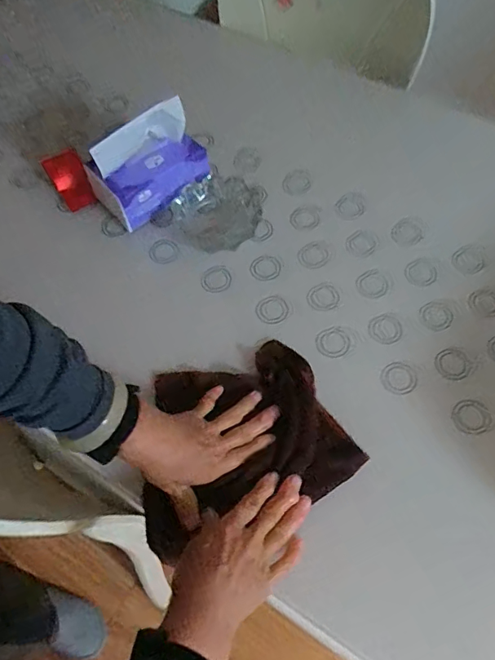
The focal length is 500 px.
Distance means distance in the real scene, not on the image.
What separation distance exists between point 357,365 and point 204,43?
870mm

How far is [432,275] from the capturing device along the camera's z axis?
701 mm

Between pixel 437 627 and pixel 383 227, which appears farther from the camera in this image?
pixel 383 227

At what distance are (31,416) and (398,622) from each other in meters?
0.461

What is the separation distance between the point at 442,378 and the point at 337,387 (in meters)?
0.131

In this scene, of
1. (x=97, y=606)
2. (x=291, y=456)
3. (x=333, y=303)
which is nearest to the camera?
(x=291, y=456)

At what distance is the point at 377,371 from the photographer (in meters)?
0.630

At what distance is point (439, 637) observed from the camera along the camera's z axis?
0.525 meters

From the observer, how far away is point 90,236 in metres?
0.763

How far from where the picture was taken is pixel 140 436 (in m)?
0.459

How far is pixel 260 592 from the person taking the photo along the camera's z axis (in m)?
0.476

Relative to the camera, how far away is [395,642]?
0.539 m

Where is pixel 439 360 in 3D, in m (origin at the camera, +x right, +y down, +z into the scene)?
(0.246, 0.039, 0.631)

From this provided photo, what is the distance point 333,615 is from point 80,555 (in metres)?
0.760

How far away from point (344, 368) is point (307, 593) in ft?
0.915

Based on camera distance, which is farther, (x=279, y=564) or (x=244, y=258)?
(x=244, y=258)

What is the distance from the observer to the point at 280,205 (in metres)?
0.761

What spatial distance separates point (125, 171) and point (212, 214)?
0.139 metres

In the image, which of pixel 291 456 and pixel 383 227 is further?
pixel 383 227

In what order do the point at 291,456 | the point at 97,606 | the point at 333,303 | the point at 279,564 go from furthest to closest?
the point at 97,606 → the point at 333,303 → the point at 291,456 → the point at 279,564

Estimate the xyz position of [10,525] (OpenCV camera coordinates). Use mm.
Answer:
(-205, 169, 424)

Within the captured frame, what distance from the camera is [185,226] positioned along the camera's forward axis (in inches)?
29.62

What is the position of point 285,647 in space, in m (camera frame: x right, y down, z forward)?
(0.081, 0.681, 1.036)
